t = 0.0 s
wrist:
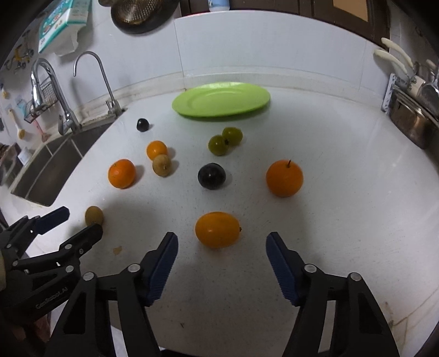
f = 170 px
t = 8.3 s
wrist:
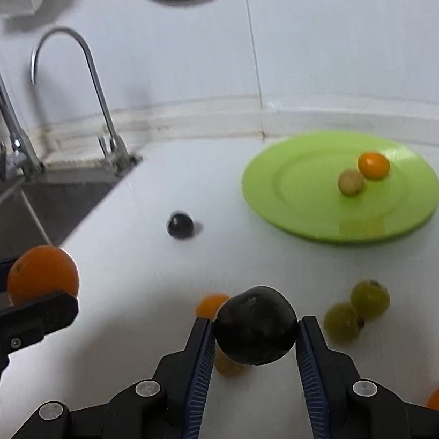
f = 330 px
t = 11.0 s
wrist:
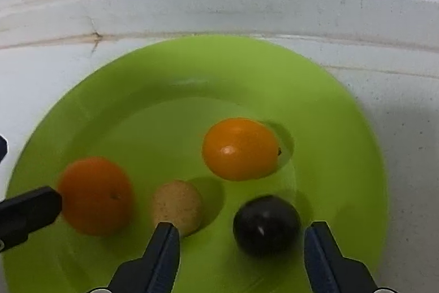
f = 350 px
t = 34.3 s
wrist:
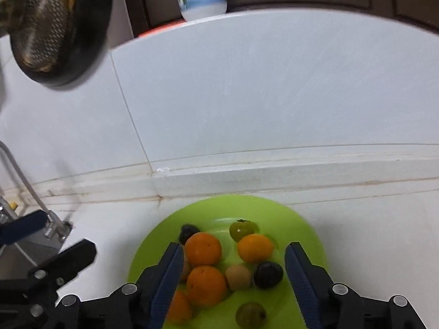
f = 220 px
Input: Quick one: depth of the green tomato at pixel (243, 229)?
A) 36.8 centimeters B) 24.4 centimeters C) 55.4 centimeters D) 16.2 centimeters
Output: B
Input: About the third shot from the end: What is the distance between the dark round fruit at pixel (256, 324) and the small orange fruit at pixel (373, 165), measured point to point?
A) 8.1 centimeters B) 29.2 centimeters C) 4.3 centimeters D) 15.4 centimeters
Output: B
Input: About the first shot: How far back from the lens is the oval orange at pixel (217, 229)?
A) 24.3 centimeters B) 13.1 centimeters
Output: B
